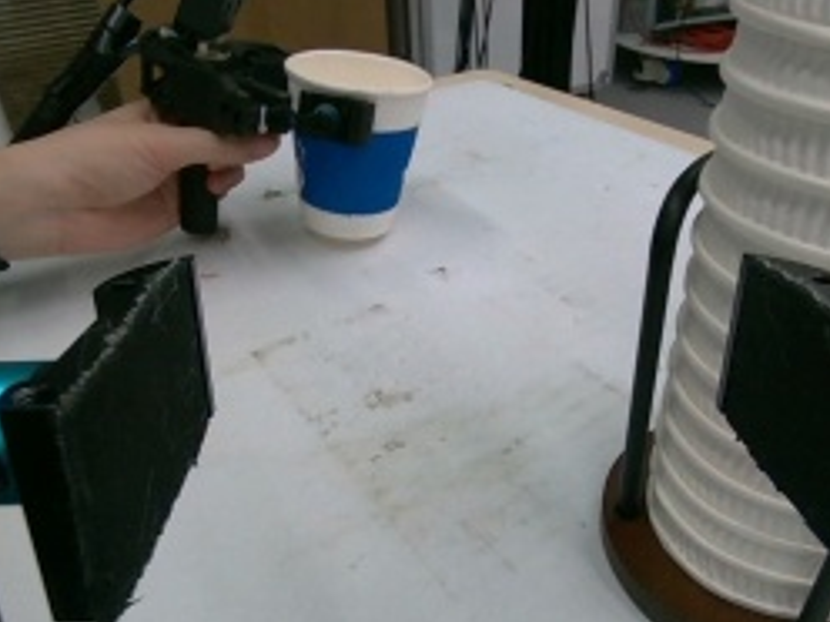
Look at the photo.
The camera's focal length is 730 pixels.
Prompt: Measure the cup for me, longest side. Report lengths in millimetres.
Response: approximately 108 millimeters

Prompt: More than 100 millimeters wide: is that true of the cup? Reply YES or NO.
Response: NO

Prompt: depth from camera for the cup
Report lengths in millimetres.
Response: approximately 374 millimeters

